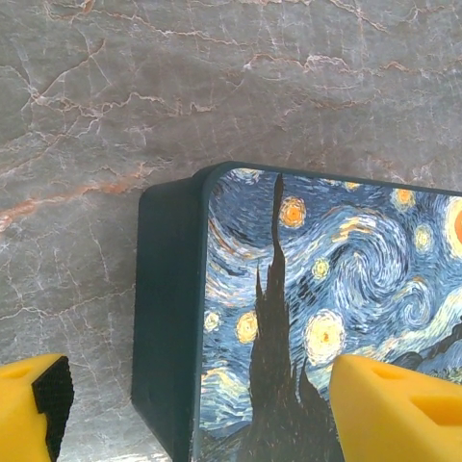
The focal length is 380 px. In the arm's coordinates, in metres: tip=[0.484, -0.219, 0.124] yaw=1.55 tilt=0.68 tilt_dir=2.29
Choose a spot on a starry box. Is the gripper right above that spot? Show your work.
Starry box: at (273, 271)
Going straight down, the gripper lands at: (91, 301)
Gap right in the image ≈ 0.050 m
Gap up in the image ≈ 0.018 m
Image right, in the arm's axes = (cos(yaw), sin(yaw)) = (cos(1.55), sin(1.55)) = (0.021, 1.000)
Image up, in the arm's axes = (-sin(yaw), cos(yaw)) = (-1.000, 0.021)
Move = gap right · image right + gap up · image up = 0.050 · (0.021, 1.000) + 0.018 · (-1.000, 0.021) = (-0.017, 0.050) m
Target = tip + move = (0.484, -0.219) + (-0.017, 0.050) = (0.467, -0.169) m
Distance to move = √((-0.017)² + 0.050²) = 0.053 m
Lined up (within 0.02 m)? 0.053 ≥ 0.02, so no
